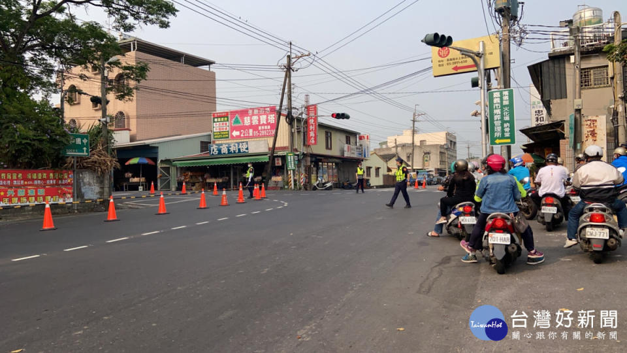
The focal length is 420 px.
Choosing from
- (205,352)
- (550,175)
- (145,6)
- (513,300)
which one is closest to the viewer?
(205,352)

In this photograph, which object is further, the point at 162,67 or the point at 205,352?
the point at 162,67

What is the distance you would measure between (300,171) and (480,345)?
31097mm

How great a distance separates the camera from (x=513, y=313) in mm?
3838

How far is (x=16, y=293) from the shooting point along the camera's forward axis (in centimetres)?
505

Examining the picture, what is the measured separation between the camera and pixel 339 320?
384 centimetres

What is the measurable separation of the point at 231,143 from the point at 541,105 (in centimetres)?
2459

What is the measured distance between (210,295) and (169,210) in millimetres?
12093

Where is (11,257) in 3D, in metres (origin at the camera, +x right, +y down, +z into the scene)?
(-5.38, 1.44, 7.44)

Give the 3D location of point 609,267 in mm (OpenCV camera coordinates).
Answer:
(3728, 1147, 5254)

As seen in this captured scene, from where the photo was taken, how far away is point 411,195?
69.7 feet

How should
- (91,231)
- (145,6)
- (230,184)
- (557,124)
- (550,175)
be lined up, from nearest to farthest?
1. (550,175)
2. (91,231)
3. (145,6)
4. (557,124)
5. (230,184)

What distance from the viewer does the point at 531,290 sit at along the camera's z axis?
449 cm

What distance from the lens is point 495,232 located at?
16.8 feet

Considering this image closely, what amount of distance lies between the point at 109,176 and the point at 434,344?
18.2 metres

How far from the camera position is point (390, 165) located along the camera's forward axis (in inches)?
2512

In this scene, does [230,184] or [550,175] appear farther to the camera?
[230,184]

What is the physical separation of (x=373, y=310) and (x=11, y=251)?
298 inches

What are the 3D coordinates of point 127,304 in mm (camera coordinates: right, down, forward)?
(-1977, 1366, 4441)

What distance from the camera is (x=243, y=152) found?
35000 mm

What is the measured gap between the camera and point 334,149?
39656mm

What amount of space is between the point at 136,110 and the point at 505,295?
40.2 metres

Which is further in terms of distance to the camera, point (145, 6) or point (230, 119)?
point (230, 119)
